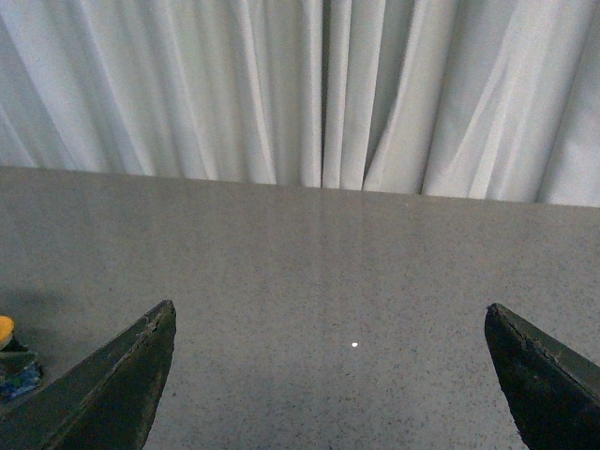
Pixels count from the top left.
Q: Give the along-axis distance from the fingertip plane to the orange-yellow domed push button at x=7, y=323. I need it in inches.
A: ~7 in
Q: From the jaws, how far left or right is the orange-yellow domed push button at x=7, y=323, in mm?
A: Left by 272 mm
